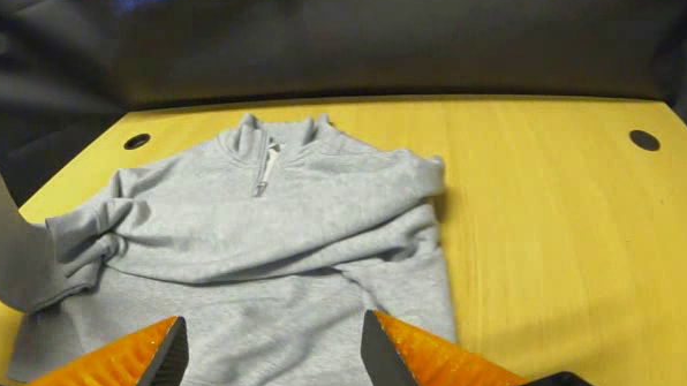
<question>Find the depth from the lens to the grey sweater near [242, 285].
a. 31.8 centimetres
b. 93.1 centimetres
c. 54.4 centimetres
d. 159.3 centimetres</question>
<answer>a. 31.8 centimetres</answer>
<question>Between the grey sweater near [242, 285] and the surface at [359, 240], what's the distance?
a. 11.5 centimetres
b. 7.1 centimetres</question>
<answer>a. 11.5 centimetres</answer>
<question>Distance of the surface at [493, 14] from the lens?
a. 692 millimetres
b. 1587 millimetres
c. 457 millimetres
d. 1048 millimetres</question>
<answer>c. 457 millimetres</answer>
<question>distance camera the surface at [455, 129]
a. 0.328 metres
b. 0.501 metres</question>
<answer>b. 0.501 metres</answer>
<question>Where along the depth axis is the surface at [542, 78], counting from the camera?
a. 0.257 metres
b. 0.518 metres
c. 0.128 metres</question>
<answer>b. 0.518 metres</answer>
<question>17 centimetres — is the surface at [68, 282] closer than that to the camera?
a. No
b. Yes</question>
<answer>a. No</answer>
